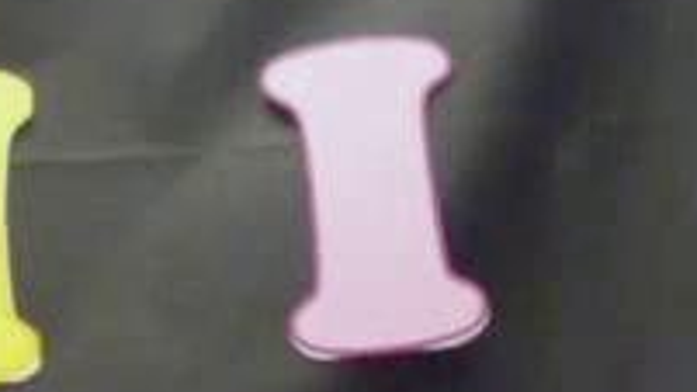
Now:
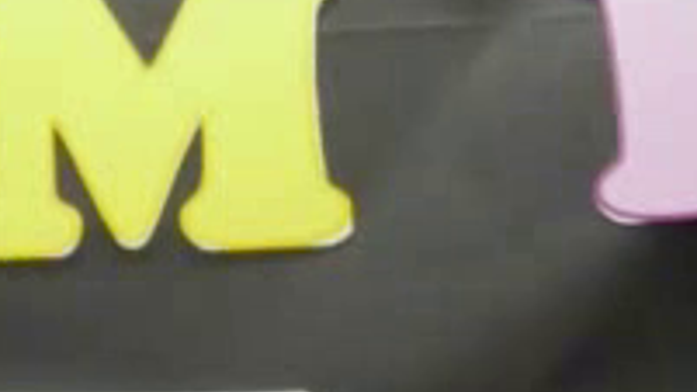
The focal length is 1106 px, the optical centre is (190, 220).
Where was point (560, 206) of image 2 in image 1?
[253, 342]
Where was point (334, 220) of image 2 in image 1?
[22, 355]
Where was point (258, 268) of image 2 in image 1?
out of view
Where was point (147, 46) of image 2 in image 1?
out of view
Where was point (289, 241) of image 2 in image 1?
out of view
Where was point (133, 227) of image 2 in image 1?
out of view
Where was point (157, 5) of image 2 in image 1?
out of view
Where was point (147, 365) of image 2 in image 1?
out of view
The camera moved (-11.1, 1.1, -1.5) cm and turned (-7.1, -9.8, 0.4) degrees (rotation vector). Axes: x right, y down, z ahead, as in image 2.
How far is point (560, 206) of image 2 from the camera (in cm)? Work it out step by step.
Same point in image 1: (253, 342)
Lens distortion: too large to triangulate
Estimated depth ≈ 90.5 cm
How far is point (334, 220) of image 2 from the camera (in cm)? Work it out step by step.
Same point in image 1: (22, 355)
Lens distortion: too large to triangulate
Estimated depth ≈ 94.8 cm
